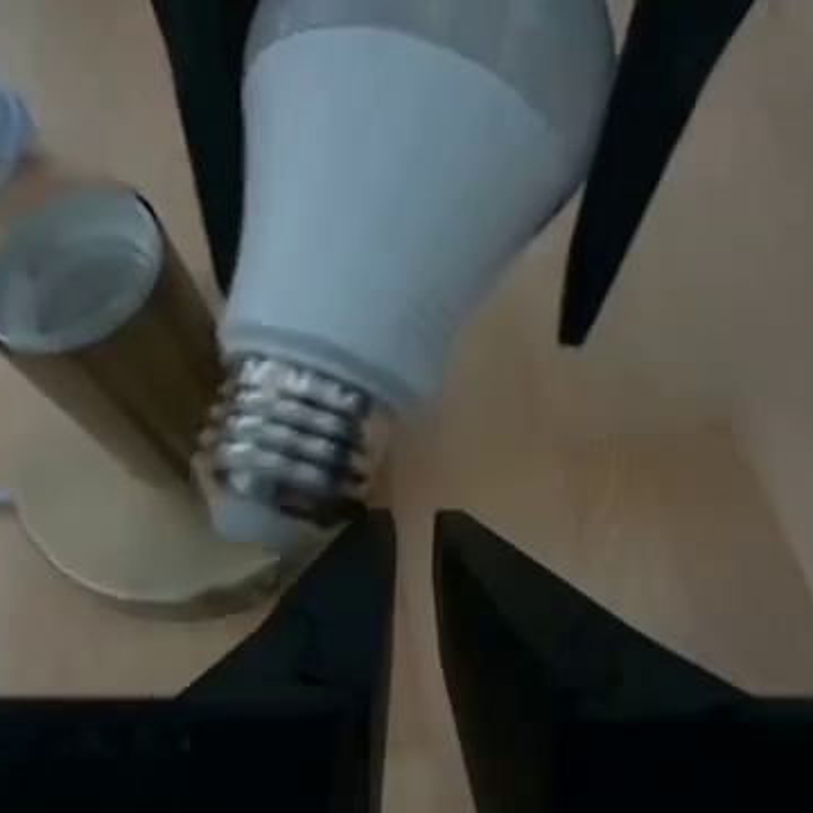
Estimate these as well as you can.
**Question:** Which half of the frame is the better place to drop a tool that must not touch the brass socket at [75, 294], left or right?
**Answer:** right

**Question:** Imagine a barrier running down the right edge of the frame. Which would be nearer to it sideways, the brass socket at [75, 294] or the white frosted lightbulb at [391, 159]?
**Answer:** the white frosted lightbulb

